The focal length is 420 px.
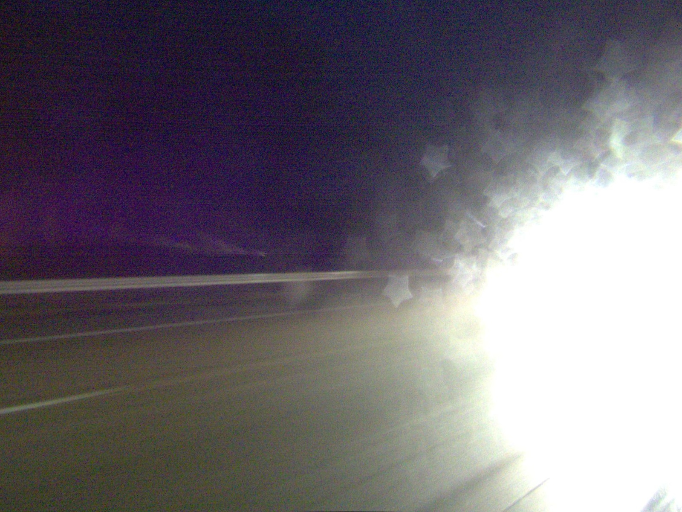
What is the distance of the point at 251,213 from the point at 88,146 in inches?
296

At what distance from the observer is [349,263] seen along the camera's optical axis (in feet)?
84.6

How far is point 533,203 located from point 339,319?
22.8ft

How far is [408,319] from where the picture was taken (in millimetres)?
9449

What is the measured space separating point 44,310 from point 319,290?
825 cm

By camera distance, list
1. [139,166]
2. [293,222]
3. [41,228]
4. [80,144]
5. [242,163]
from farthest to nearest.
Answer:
[139,166], [293,222], [242,163], [80,144], [41,228]

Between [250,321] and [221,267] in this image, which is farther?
[221,267]

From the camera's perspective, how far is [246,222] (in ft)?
77.8

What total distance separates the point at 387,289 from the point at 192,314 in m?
9.00

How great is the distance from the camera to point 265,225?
25.2m

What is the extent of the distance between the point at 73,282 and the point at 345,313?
7.06 meters

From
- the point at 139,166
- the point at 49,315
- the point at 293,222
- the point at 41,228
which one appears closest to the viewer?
the point at 49,315

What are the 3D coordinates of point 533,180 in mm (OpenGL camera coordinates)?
(1124, 425, -2434)

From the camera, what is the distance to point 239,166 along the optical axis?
824 inches

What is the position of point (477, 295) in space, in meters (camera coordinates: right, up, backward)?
(4.88, -1.33, -14.98)

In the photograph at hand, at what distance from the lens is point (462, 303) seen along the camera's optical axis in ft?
40.5

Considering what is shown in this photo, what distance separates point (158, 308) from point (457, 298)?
8.92 m

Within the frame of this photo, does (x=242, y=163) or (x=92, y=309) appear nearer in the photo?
(x=92, y=309)

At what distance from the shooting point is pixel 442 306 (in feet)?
38.1

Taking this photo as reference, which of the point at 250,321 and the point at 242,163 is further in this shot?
the point at 242,163

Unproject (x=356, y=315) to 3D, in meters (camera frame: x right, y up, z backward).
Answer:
(0.38, -1.36, -10.10)

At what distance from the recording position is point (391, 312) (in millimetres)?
10636

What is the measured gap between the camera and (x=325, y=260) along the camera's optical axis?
2698 centimetres
